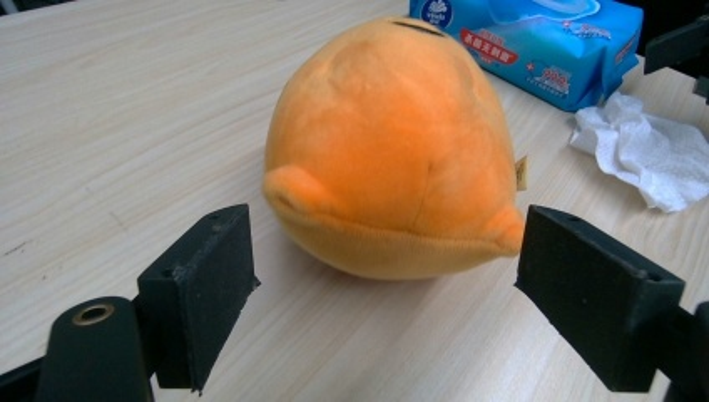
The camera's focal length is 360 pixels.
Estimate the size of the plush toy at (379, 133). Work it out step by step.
True size ≈ 11.1 cm
Endpoints: (357, 27), (410, 278)
Apparent size = sqrt((410 - 357)^2 + (278 - 27)^2) = 257 px
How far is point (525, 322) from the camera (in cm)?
19.7
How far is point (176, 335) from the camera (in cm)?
6.7
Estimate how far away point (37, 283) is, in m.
0.180
